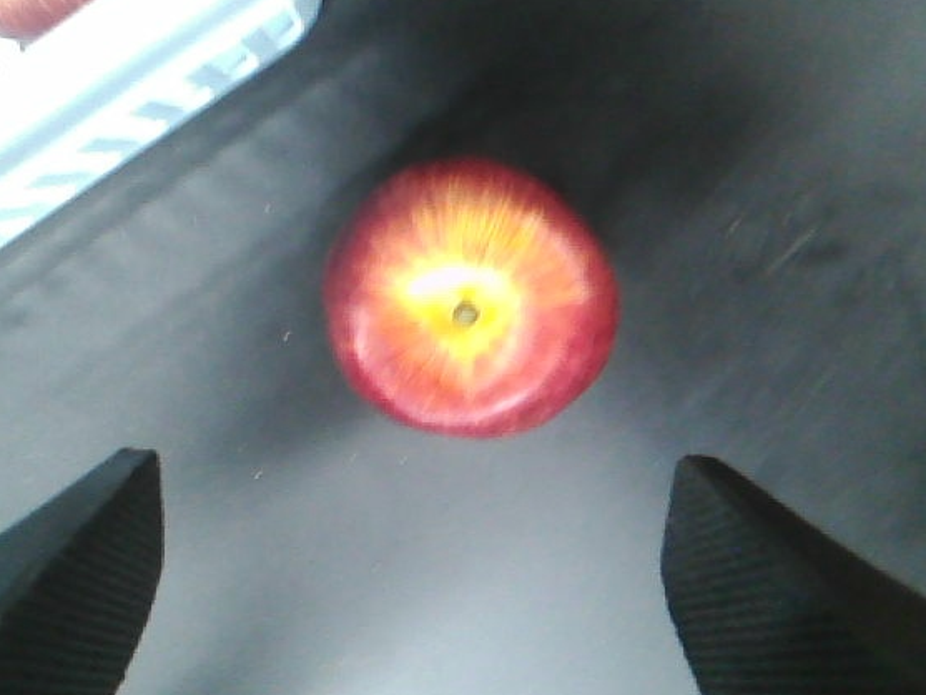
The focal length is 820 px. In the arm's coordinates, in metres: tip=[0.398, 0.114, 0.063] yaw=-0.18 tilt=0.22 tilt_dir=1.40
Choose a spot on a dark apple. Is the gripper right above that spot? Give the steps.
Dark apple: at (472, 291)
Spot straight below the gripper: (421, 373)
Gap right in the image ~ 0.012 m
Gap up in the image ~ 0.022 m
Image right, in the arm's axes = (cos(yaw), sin(yaw)) = (cos(-0.18), sin(-0.18)) = (0.984, -0.179)
Image up, in the arm's axes = (-sin(yaw), cos(yaw)) = (0.179, 0.984)
Move = gap right * image right + gap up * image up = 0.012 * (0.984, -0.179) + 0.022 * (0.179, 0.984) = (0.016, 0.019) m
Goal = tip + move = (0.398, 0.114) + (0.016, 0.019) = (0.414, 0.133) m
Length of the move = sqrt(0.016**2 + 0.019**2) = 0.025 m
Lined up (within 0.02 m)? 0.025 >= 0.02, so no
